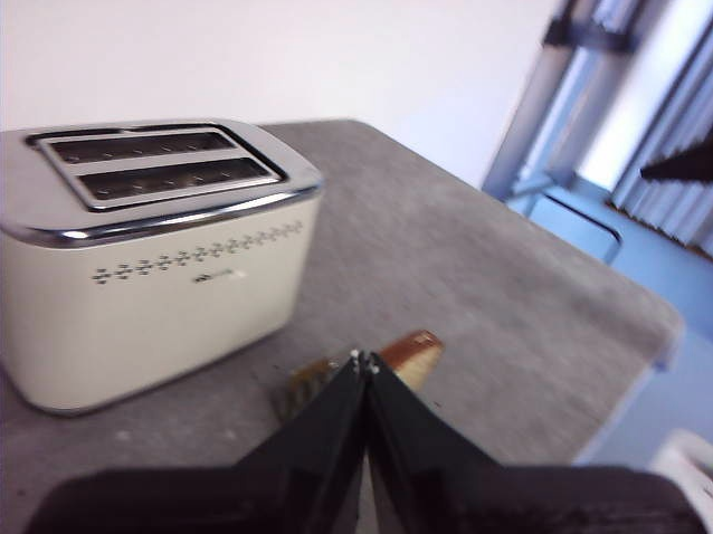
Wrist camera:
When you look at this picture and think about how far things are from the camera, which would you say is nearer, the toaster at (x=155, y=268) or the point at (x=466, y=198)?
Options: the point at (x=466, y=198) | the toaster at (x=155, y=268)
the toaster at (x=155, y=268)
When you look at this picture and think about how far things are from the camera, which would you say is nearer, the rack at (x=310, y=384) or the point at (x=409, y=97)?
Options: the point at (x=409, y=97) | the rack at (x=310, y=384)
the rack at (x=310, y=384)
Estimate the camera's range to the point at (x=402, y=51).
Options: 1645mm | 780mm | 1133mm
1133mm
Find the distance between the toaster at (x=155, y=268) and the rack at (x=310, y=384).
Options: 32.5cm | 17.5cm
17.5cm
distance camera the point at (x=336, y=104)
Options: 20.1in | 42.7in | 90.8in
42.7in
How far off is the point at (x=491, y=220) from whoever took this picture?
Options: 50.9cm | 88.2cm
88.2cm
